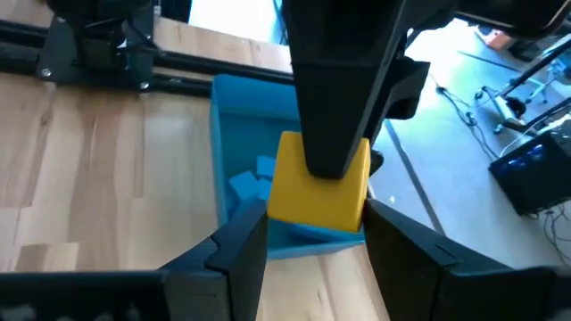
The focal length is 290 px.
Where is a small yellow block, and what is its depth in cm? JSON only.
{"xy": [318, 201], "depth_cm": 9.6}
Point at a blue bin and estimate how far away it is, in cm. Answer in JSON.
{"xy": [254, 103], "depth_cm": 46.2}
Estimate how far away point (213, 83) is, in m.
0.41
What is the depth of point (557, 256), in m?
2.10
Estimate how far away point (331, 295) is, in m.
0.36
